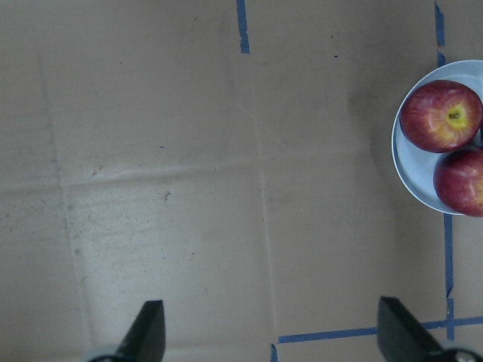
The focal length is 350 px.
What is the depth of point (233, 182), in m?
0.436
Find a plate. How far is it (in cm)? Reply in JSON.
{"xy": [415, 164], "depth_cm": 42.5}
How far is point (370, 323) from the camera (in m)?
0.456
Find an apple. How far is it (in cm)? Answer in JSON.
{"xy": [441, 113], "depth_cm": 35.9}
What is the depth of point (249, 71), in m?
0.422
